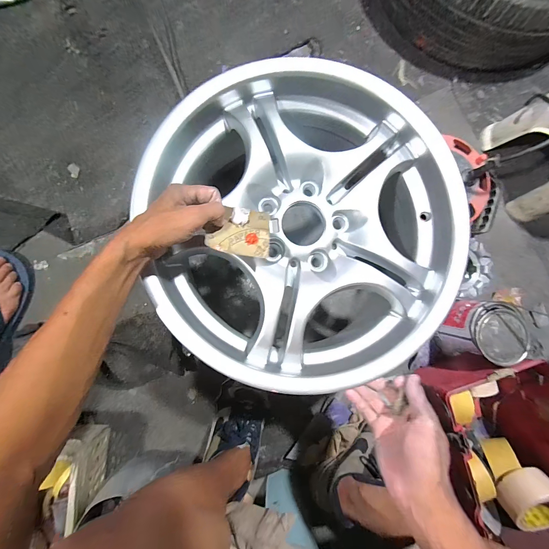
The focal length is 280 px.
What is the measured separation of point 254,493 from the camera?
592 millimetres

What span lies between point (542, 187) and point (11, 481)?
90.4 centimetres

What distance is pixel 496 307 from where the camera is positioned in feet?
1.65

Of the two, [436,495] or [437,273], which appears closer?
[436,495]

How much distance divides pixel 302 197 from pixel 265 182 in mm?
60

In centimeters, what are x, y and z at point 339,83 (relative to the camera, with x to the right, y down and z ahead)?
(9.8, -28.8, 41.4)

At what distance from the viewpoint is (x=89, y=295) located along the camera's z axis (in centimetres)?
26.8

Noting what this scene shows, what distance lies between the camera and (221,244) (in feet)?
1.13

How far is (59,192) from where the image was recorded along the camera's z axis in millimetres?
592

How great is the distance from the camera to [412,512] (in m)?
0.27

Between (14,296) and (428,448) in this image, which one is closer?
(428,448)

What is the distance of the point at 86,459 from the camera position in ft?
1.55

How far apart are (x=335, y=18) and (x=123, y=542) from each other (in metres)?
0.92

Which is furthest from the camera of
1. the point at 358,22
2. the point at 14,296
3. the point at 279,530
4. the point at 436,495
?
the point at 358,22

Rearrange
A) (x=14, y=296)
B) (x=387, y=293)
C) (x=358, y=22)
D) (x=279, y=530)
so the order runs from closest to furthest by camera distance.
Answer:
1. (x=279, y=530)
2. (x=387, y=293)
3. (x=14, y=296)
4. (x=358, y=22)

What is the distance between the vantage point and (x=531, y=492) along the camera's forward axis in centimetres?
47.2

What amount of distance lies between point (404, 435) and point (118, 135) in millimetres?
740

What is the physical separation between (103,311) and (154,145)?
0.23m

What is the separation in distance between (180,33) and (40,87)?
33.0 centimetres

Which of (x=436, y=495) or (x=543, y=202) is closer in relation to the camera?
(x=436, y=495)

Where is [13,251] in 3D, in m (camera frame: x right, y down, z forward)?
(-0.538, -0.047, 0.567)

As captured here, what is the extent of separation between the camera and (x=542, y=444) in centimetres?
51.0

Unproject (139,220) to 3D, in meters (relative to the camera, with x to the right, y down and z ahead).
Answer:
(-0.138, -0.055, 0.282)
